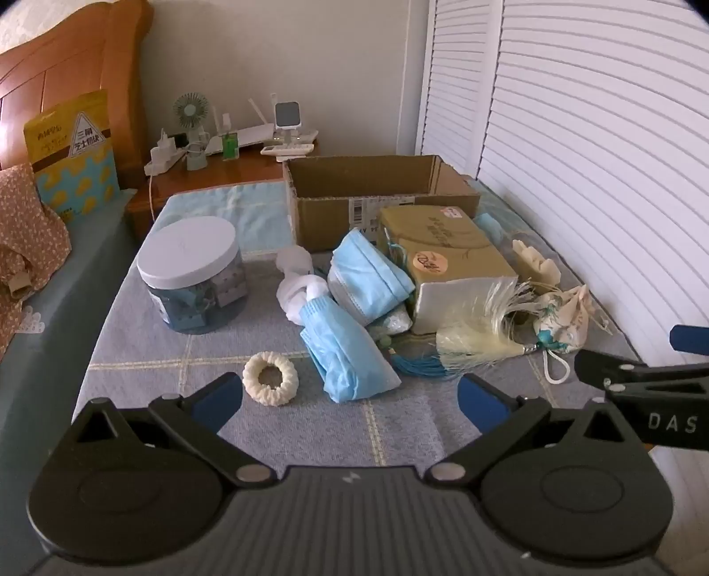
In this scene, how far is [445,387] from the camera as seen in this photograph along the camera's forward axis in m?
0.25

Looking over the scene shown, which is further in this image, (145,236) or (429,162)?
(145,236)

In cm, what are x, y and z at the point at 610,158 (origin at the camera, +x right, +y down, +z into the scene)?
(31.9, -17.0, 28.3)

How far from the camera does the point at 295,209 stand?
1.092ft

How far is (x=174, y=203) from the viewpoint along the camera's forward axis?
0.48m

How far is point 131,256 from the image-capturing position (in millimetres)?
683

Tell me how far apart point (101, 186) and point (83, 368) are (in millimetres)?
480

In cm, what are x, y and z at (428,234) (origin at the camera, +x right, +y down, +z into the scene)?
(7.3, -5.9, 29.9)

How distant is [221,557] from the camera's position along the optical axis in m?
0.04

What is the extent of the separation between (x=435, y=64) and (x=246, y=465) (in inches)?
41.12

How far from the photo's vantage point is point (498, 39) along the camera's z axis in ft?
1.37

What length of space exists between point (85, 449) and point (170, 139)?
947 mm

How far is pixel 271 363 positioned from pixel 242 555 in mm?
221

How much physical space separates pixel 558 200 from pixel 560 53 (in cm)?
23.0

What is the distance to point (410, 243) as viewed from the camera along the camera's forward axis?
28.8cm

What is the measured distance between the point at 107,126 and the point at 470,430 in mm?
990

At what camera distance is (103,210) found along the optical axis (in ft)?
2.12

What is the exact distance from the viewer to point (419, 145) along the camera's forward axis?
0.99m

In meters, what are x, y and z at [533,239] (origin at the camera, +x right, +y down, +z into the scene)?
(0.255, -0.081, 0.405)

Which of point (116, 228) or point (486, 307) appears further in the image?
point (116, 228)

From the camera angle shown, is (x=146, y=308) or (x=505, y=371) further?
(x=146, y=308)

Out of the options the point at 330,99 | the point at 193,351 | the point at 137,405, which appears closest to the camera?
the point at 137,405

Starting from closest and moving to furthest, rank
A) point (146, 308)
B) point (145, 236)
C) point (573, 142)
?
point (146, 308)
point (573, 142)
point (145, 236)
